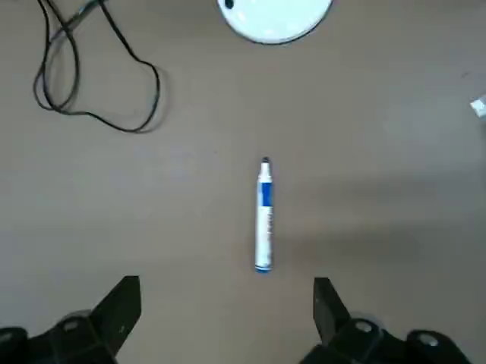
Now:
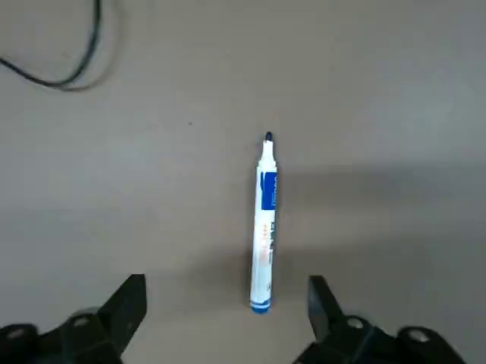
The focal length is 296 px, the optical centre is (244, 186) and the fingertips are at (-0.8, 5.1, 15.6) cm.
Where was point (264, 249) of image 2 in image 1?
[265, 231]
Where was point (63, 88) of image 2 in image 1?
[135, 132]
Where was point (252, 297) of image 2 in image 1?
[257, 263]
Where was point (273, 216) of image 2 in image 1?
[271, 211]
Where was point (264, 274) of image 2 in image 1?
[265, 248]
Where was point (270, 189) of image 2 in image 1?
[266, 194]
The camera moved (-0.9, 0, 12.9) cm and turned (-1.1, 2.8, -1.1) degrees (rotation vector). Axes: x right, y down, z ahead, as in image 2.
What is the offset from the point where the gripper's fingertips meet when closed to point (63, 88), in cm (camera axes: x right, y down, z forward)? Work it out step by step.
Match in image 1: (135, 132)
Lens distortion: small
Without the rotation = (135, 132) rotated by (1.1, -2.8, 1.1) degrees = (119, 123)
Parallax in x = 119 - 63 = 56 px
Pixels from centre = 119 - 244 = -125 px
Depth = (focal length * move right - pixels from centre * move ahead) / parallax = (296 * (-0.9) - (-125) * 12.9) / 56 = (-266.4 - (-1612.5)) / 56 = 1346.1 / 56 = 24.0 cm
Right of the camera ~ -14.9 cm
Down from the camera ~ -8.0 cm
From the fingertips = (right, down, depth) - fingertips = (-14.9, -8.0, 24.0) - (-0.8, 5.1, 15.6) = (-14.1, -13.1, 8.4) cm
Would the fingertips close on that exact spot? no
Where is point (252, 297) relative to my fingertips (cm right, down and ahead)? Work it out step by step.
Match in image 1: (257, 263)
Lens distortion: small
Without the rotation = (257, 263) rotated by (1.1, -2.8, 1.1) degrees = (241, 257)
Parallax in y = 257 - 297 = -40 px
Pixels from centre = 257 - 186 = 71 px
Depth = (focal length * move down - pixels from centre * move ahead) / parallax = (296 * 0 - 71 * 12.9) / (-40) = (0 - 915.9) / (-40) = -915.9 / (-40) = 22.9 cm
Right of the camera = (x - centre x) * depth / focal length = (252 - 244) * 22.9 / 296 = 0.6 cm
Down from the camera = (y - centre y) * depth / focal length = (297 - 186) * 22.9 / 296 = 8.6 cm
From the fingertips = (right, down, depth) - fingertips = (0.6, 8.6, 22.9) - (-0.8, 5.1, 15.6) = (1.4, 3.5, 7.3) cm
Would the fingertips close on that exact spot? no
